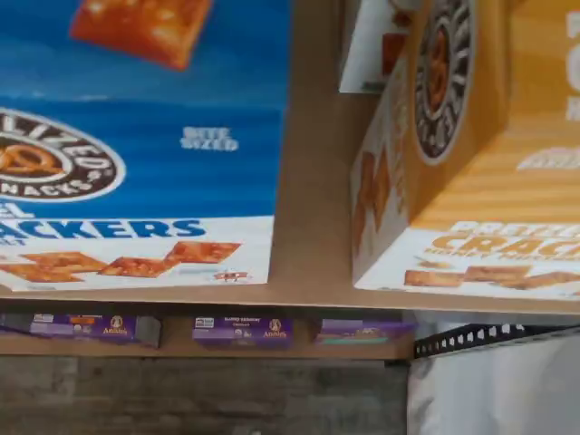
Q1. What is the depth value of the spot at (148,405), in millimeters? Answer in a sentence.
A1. The spot at (148,405) has a depth from the camera of 986 millimeters.

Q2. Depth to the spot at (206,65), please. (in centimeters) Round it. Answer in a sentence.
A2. The distance between the lens and the spot at (206,65) is 11 centimeters.

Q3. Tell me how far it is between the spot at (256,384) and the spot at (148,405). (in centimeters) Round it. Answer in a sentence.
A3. The 3D distance between the spot at (256,384) and the spot at (148,405) comes to 20 centimeters.

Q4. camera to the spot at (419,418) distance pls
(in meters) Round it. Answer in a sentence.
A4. The camera sees the spot at (419,418) at a depth of 0.95 meters.

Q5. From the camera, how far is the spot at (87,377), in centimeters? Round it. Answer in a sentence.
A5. The spot at (87,377) appears at a camera distance of 99 centimeters.

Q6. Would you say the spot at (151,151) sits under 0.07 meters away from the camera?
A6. no

